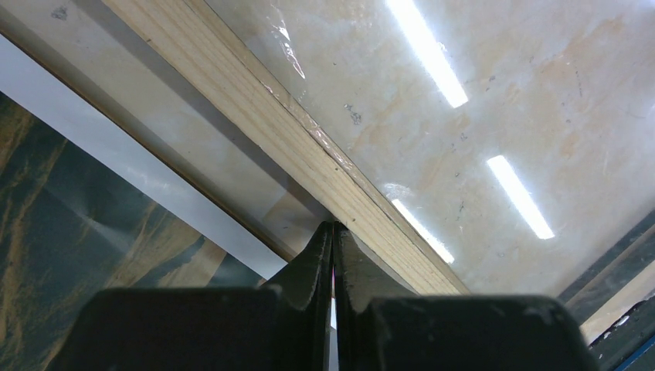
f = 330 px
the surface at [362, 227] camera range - 15.0cm
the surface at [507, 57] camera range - 14.8cm
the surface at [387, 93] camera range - 13.6cm
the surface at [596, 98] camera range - 17.6cm
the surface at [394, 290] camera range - 7.9cm
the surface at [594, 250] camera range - 23.2cm
